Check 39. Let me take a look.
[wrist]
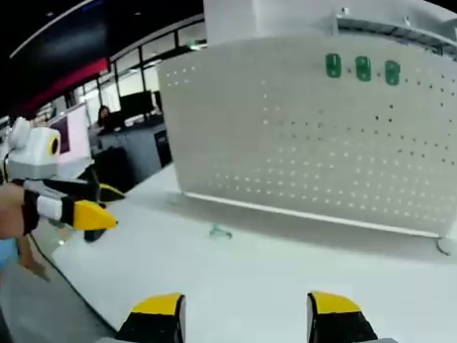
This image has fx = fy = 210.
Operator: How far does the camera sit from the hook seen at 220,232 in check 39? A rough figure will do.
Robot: 423 mm
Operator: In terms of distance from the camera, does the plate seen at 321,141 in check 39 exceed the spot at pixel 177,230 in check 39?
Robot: no
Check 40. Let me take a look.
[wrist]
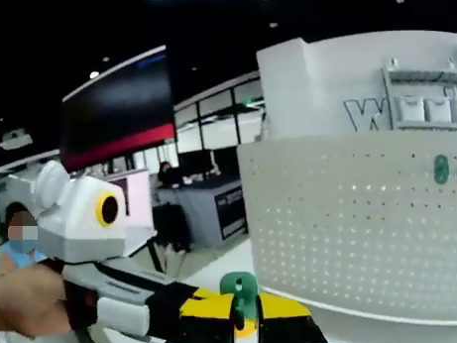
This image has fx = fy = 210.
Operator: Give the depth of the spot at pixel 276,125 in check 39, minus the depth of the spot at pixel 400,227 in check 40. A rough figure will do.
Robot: 138 mm
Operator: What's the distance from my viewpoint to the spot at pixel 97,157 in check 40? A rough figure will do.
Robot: 683 mm
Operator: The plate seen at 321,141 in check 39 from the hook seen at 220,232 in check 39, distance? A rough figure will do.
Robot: 270 mm
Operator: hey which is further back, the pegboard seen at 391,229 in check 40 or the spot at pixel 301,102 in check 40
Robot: the spot at pixel 301,102 in check 40
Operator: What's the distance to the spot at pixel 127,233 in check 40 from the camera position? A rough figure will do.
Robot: 730 mm
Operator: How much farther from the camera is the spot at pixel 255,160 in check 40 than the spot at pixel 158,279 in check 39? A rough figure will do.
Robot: 111 mm
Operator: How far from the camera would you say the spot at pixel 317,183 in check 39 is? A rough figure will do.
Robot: 389 mm
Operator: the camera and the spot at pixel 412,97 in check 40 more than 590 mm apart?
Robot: yes
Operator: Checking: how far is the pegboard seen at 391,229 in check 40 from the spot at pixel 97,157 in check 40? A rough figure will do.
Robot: 882 mm
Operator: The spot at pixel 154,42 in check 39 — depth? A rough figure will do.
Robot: 3644 mm
